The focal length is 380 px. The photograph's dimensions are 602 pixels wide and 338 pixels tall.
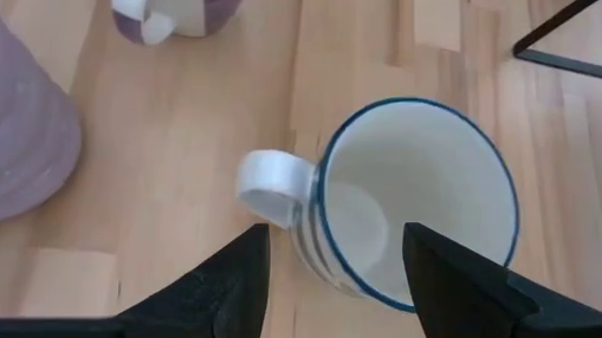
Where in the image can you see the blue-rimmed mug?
(414,209)

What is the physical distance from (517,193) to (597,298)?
9.5cm

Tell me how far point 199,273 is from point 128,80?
20.8cm

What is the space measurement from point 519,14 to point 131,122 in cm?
33.3

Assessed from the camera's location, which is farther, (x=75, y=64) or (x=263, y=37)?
(x=263, y=37)

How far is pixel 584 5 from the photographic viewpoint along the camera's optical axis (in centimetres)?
26.0

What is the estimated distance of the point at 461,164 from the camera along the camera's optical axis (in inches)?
6.89

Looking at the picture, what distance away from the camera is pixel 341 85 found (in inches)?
10.97

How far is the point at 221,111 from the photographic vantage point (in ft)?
0.831

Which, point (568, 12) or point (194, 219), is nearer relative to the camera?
point (194, 219)

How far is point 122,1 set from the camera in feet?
0.582

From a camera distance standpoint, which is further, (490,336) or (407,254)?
(407,254)

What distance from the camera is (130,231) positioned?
221 millimetres

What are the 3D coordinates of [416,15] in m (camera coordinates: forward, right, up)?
(0.312, 0.094, 0.125)

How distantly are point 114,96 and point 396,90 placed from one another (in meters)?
0.195

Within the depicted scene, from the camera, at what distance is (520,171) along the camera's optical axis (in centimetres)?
29.3

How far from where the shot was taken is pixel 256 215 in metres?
0.239

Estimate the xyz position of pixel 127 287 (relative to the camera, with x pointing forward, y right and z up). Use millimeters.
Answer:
(212, -96, -66)
